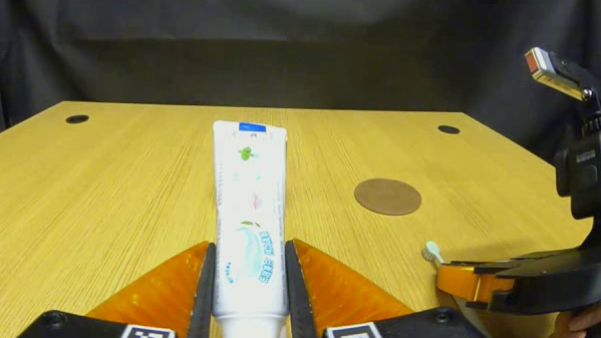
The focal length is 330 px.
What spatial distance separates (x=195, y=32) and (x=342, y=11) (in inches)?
12.47

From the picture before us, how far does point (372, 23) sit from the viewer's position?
1.966ft

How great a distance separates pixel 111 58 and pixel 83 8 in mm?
162

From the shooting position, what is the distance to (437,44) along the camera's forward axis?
64.5 cm

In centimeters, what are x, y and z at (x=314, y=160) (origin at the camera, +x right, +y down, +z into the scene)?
(2.1, -1.3, 47.7)

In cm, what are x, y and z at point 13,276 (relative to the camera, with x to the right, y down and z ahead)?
(-24.3, 12.9, 18.5)

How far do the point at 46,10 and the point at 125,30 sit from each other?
237 millimetres

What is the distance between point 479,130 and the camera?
25.82 inches

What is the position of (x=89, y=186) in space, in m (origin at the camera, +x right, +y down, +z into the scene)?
(-0.258, 0.035, 0.338)

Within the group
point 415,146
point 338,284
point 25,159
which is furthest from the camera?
point 415,146

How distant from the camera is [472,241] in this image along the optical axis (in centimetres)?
32.2

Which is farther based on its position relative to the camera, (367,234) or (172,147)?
(172,147)

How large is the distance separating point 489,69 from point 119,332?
871 millimetres

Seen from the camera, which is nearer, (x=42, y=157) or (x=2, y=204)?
(x=2, y=204)

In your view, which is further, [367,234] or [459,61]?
[459,61]

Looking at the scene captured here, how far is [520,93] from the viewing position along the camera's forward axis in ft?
2.23

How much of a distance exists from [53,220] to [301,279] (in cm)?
30.2

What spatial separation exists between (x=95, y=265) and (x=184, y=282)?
0.627 ft

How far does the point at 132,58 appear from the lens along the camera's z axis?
1.966 ft

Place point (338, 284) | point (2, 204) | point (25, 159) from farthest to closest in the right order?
1. point (25, 159)
2. point (2, 204)
3. point (338, 284)

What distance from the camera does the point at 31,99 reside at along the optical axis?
0.59 metres

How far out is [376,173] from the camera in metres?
0.46

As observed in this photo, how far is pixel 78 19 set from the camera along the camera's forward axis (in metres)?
0.53
